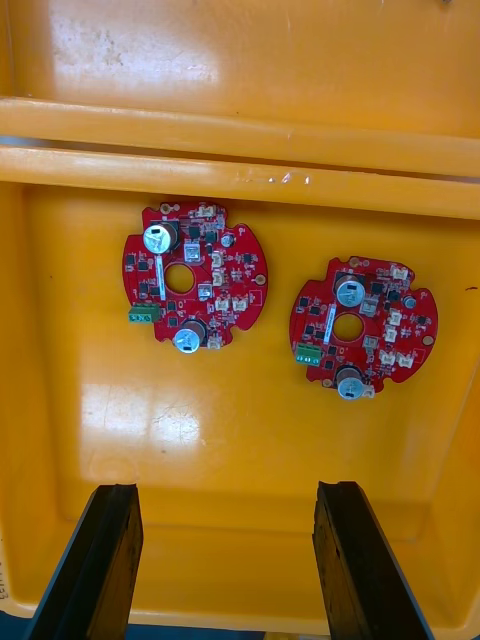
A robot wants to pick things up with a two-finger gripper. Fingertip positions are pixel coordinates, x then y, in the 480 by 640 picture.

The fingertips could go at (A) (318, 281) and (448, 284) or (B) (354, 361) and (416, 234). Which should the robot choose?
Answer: A

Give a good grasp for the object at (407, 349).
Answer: [[316, 273], [451, 302]]

